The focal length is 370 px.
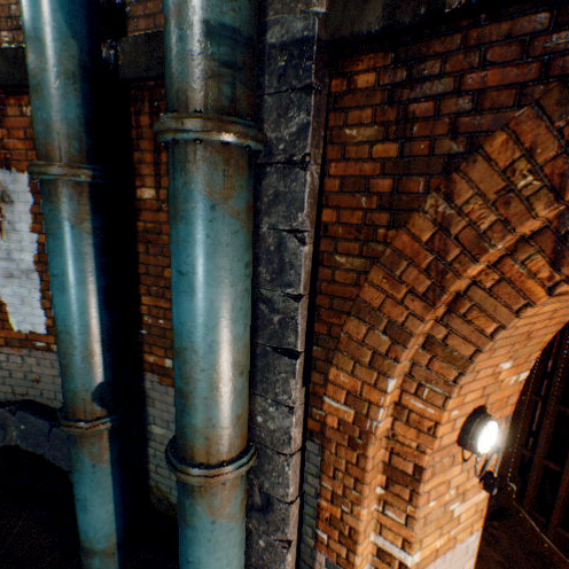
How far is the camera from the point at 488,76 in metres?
1.67

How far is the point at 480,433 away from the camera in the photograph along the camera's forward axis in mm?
2079

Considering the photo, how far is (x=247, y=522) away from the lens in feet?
9.39

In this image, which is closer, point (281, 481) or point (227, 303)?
point (227, 303)

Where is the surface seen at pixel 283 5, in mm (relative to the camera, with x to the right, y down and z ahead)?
(1, -1521, 2086)

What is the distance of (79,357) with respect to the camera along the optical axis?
293 cm

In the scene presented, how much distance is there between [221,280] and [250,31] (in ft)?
4.49

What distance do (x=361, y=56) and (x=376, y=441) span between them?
223 cm

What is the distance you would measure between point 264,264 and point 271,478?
5.19 ft

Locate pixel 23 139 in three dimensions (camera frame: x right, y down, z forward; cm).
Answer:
(-233, -129, 343)

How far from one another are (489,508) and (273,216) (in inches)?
178

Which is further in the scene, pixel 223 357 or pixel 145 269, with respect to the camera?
pixel 145 269

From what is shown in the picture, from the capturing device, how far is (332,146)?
7.33 ft

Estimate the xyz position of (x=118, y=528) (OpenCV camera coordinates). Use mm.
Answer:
(-1536, 2272, 3357)

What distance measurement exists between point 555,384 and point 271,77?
423cm

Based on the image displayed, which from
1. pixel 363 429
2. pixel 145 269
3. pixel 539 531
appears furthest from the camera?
pixel 539 531

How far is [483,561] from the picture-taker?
3791 mm

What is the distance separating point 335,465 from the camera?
2371mm

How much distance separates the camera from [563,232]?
1523mm

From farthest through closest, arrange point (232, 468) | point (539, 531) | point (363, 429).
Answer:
1. point (539, 531)
2. point (232, 468)
3. point (363, 429)

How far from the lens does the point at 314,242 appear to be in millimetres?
2317

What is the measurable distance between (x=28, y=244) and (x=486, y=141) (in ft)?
12.9

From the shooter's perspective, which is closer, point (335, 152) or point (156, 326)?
point (335, 152)
